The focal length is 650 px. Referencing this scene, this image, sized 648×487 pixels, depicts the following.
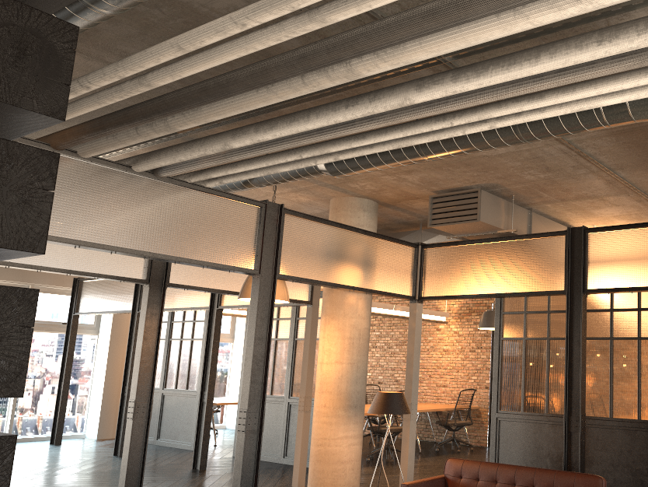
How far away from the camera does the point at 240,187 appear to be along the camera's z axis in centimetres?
567

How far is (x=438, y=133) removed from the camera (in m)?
3.73

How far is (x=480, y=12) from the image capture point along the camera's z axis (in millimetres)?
2354

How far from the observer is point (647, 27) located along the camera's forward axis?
2.30 meters

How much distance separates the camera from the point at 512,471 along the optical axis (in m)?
5.02

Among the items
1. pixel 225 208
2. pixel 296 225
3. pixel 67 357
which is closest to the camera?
pixel 225 208

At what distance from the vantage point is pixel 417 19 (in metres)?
2.53

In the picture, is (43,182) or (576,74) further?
(576,74)

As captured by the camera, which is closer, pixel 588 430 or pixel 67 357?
pixel 588 430

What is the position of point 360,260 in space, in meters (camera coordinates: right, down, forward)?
(0.36, 0.16, 6.52)

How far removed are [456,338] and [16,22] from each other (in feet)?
36.1

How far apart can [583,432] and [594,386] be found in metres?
1.18

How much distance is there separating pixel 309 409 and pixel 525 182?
395 centimetres

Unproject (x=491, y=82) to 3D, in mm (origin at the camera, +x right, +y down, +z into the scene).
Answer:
(745, -740, 2900)

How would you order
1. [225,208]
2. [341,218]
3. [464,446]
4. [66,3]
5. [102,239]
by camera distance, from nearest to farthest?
[66,3] → [102,239] → [225,208] → [341,218] → [464,446]

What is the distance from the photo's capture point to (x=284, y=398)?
32.4ft

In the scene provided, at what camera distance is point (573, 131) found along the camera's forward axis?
3.45m

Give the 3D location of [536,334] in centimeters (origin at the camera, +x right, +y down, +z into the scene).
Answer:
(234, 103, 698)

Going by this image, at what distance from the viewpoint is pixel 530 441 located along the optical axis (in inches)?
268

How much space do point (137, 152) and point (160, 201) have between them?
1019mm

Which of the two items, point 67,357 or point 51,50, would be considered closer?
point 51,50

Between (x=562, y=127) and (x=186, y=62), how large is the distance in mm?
1911

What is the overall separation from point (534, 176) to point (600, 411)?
268 centimetres
